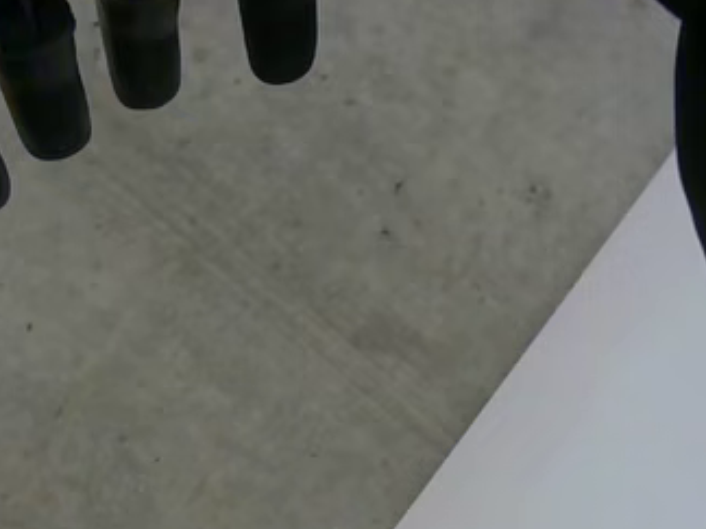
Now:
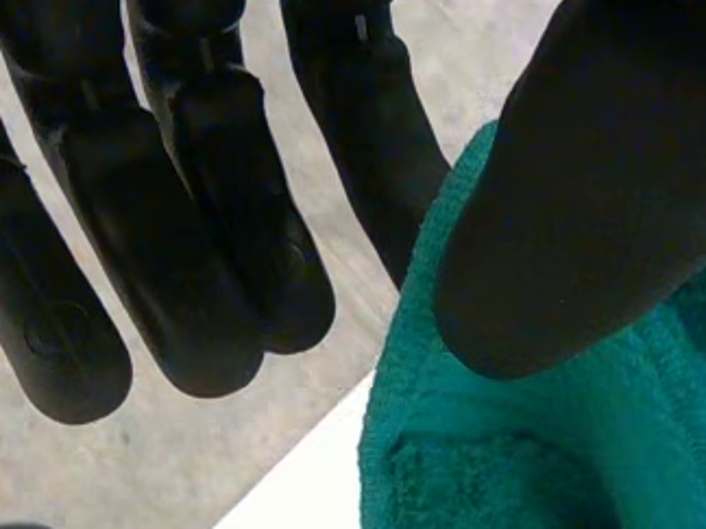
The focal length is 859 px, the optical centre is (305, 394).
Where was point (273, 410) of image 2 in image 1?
out of view
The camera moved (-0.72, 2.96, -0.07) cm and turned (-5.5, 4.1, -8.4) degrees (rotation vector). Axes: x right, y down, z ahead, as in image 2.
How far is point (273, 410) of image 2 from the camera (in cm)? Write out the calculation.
Same point in image 1: out of view, so can't triangulate
Depth by eye: about 68.8 cm
